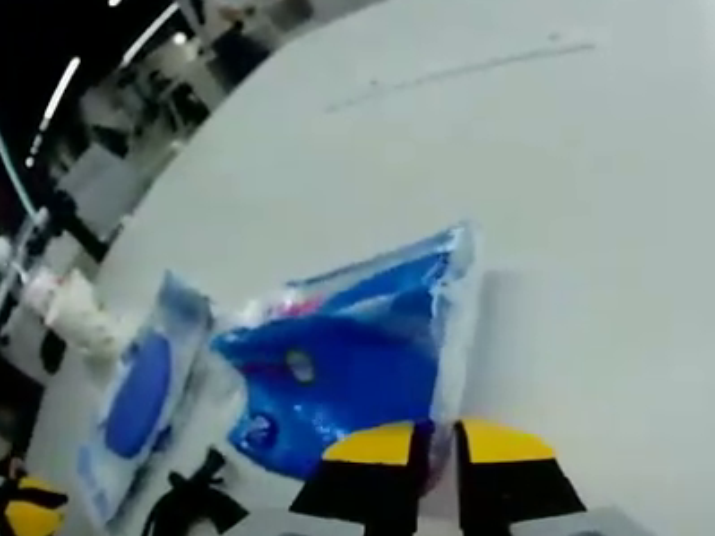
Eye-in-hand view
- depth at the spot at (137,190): 1.598 m.
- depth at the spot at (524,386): 0.133 m.
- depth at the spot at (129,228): 0.582 m.
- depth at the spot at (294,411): 0.163 m.
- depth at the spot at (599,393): 0.114 m.
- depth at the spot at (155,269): 0.397 m.
